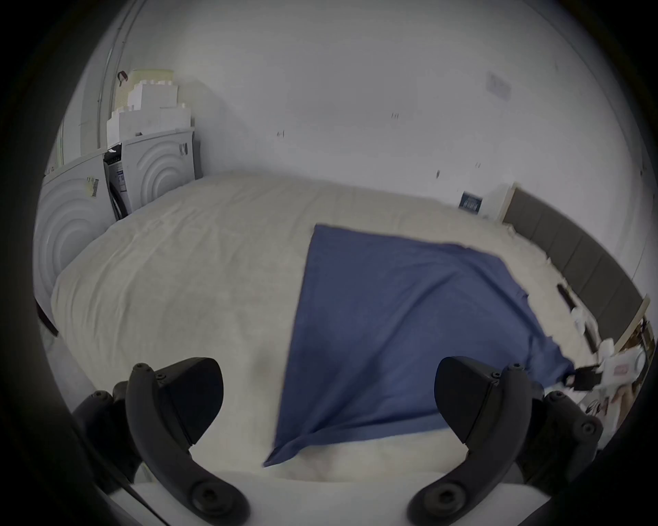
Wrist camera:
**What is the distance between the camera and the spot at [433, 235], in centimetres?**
60.1 centimetres

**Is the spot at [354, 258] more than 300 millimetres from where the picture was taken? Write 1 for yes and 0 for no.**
1

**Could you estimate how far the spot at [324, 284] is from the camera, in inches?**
13.8 inches

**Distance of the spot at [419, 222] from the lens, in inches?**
26.6 inches

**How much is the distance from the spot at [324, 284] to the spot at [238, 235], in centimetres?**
25.9 centimetres

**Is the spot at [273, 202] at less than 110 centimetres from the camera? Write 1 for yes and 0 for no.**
1

